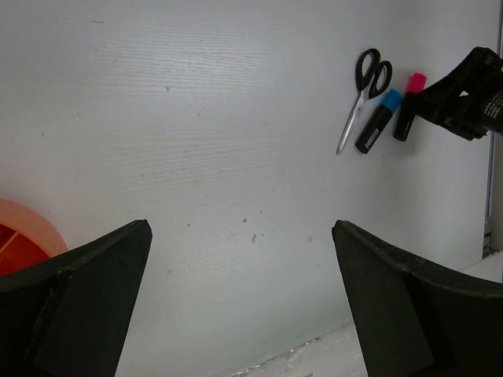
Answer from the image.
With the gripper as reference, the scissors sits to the right.
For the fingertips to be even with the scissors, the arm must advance 33cm.
